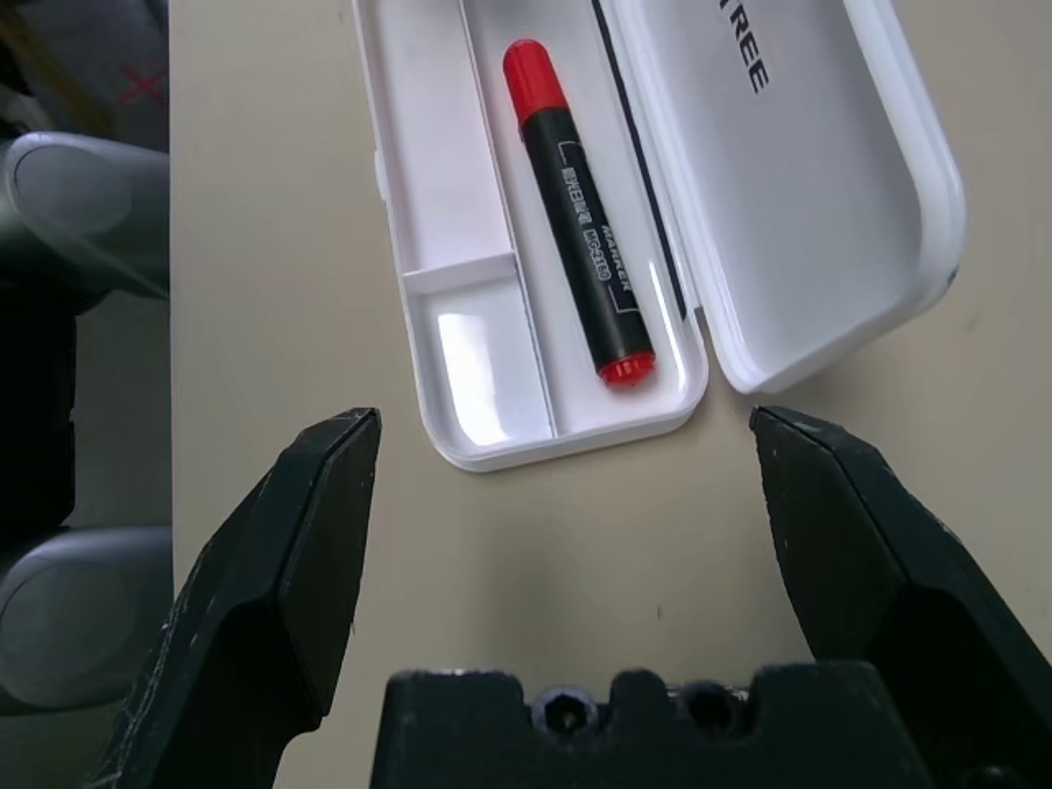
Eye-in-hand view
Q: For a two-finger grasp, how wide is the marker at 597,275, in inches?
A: About 0.7 in, judging by the image.
